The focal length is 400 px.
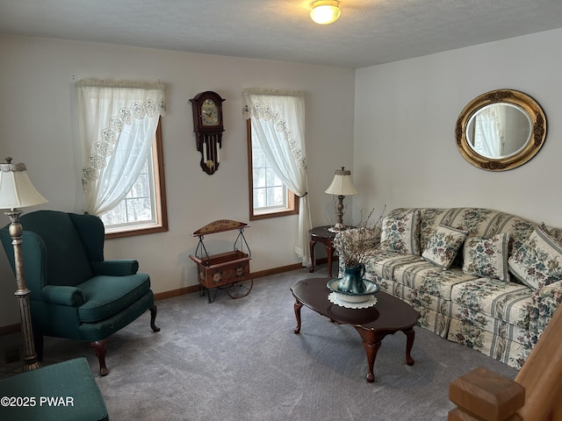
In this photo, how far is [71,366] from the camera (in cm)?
216

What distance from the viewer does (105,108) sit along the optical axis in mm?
3672

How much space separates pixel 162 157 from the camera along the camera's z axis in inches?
158

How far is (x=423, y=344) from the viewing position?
3.22 metres

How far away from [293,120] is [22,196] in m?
2.93

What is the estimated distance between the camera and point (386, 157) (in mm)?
4914

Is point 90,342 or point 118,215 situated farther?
point 118,215

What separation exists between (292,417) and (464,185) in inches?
114

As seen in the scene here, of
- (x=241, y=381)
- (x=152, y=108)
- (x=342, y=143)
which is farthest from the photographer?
(x=342, y=143)

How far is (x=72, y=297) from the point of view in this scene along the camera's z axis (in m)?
2.78

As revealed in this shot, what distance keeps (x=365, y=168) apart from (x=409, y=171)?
0.69 m

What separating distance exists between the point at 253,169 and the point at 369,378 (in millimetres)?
2677

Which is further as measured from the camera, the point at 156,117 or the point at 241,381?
the point at 156,117

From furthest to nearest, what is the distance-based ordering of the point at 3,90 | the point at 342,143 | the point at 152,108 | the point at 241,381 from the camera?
the point at 342,143
the point at 152,108
the point at 3,90
the point at 241,381

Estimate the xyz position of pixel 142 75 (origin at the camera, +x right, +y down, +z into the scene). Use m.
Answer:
(-1.32, -1.29, 3.84)

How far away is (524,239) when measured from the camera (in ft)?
11.1

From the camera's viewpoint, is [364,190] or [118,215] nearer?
[118,215]

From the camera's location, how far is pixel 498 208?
385cm

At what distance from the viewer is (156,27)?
3100 millimetres

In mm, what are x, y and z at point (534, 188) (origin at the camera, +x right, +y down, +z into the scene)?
(2236, -198, 3553)

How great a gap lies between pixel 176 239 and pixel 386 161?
2651mm

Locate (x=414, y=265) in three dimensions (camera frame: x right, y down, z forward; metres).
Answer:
(1.24, 0.51, 3.71)

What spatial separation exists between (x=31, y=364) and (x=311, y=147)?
355cm
